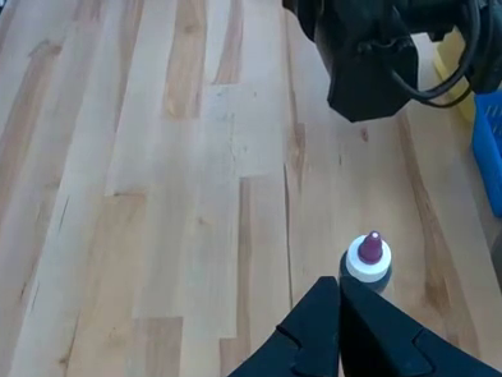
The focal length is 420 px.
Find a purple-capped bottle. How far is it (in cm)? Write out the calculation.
Location: (365, 263)
Endpoints: (349, 249), (391, 268)
Apparent span = sqrt((391 - 349)^2 + (268 - 249)^2) = 46 px
Physical span: about 2.8 cm
Depth = focal length * physical span / apparent span = 420 * 2.8 / 46 = 25.6 cm
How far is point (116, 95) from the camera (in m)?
0.46
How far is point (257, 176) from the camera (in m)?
0.41
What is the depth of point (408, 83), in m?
0.28
